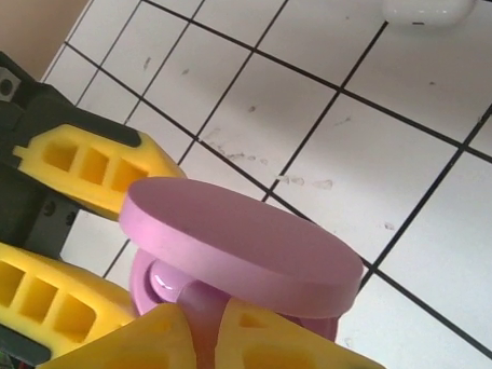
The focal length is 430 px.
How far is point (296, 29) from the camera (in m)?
0.382
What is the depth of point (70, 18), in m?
0.616
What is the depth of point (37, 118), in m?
0.136
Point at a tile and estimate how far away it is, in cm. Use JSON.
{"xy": [365, 166], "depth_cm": 31.3}
